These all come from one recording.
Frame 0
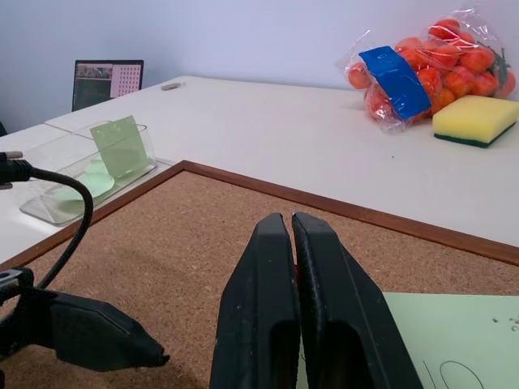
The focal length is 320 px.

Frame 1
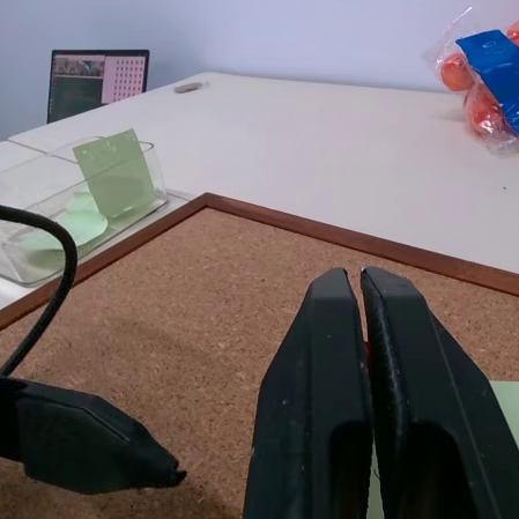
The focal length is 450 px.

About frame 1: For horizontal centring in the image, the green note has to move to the right.
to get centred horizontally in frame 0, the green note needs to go right.
